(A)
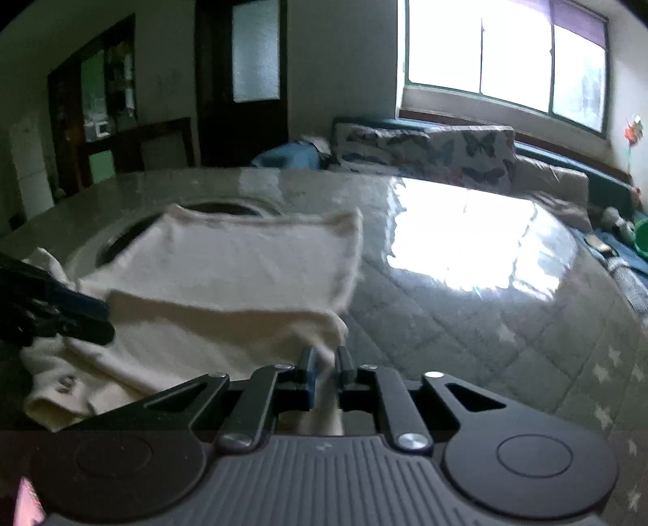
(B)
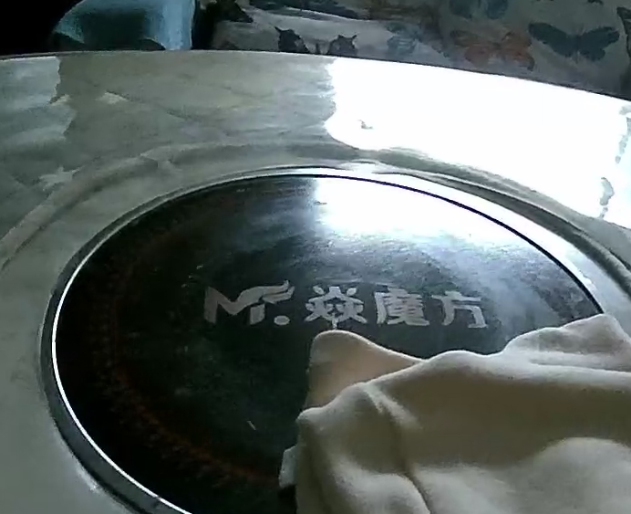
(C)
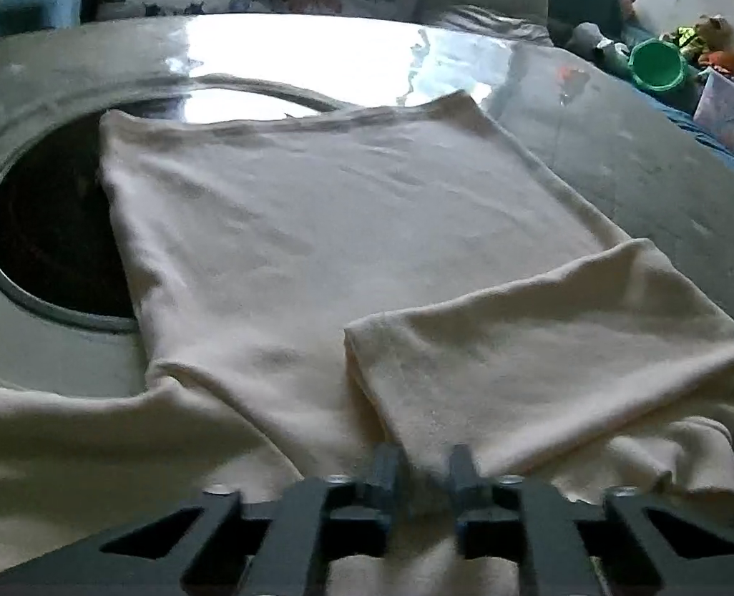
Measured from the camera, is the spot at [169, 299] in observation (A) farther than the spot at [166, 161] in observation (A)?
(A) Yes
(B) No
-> B
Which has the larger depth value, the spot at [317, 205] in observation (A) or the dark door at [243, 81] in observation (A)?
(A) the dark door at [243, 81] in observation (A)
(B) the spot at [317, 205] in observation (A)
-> A
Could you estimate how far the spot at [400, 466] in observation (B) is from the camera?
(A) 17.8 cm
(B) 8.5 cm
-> A
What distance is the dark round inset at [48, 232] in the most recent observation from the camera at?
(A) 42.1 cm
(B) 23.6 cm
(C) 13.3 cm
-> B
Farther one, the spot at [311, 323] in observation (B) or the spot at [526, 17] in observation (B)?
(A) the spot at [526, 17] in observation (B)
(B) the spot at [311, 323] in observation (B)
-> A
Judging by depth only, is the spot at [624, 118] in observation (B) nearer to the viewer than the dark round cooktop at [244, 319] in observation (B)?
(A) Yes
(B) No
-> B
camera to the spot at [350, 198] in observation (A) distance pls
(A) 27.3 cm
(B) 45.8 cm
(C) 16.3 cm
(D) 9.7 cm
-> B
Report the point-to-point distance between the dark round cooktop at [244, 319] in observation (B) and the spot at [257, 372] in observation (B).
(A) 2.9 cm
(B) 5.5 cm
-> A
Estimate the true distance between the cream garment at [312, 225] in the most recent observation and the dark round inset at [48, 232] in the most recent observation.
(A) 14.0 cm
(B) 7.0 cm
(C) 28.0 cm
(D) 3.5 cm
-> A
